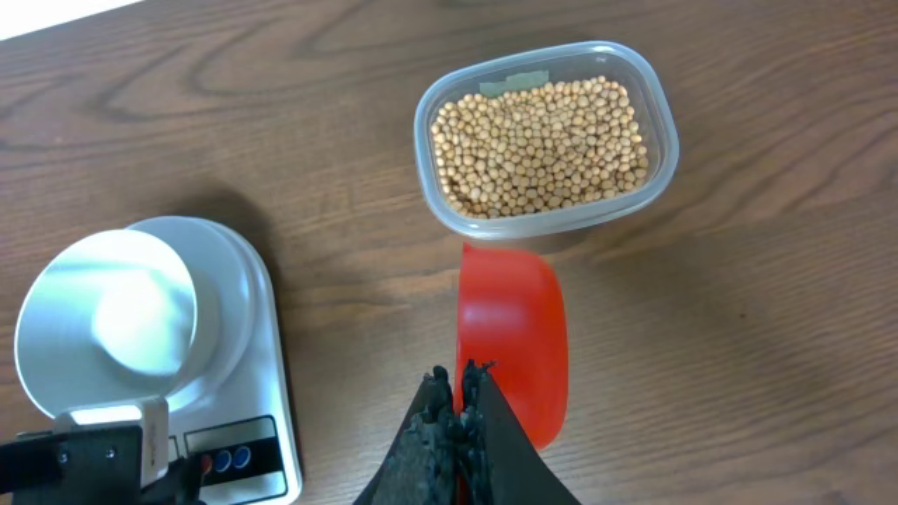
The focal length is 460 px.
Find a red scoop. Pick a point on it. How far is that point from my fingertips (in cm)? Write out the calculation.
Where the fingertips would meet: pixel (443, 417), depth ≈ 9.5 cm
Red scoop: pixel (512, 328), depth ≈ 10.8 cm
Ahead = object depth - fingertip depth = 10.8 - 9.5 = 1.3 cm
Right of the fingertips ≈ 1.6 cm
Down from the fingertips ≈ -1.6 cm
Straight-line distance = √(ahead² + right² + down²) = √(1.3² + 1.6² + (-1.6)²) = 2.6 cm
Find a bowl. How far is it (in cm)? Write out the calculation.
Pixel: (581, 61)
Edge pixels: (417, 167), (671, 116)
Span in the image = √((671 - 417)² + (167 - 116)²) = 259 px
True span ≈ 16.2 cm
Distance from the camera = focal length · true span / span in the image = 460 · 16.2 / 259 = 28.8 cm
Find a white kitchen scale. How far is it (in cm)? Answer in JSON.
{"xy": [229, 418], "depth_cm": 31.6}
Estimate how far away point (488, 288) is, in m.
0.12
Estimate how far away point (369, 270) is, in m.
0.35
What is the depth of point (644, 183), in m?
0.29
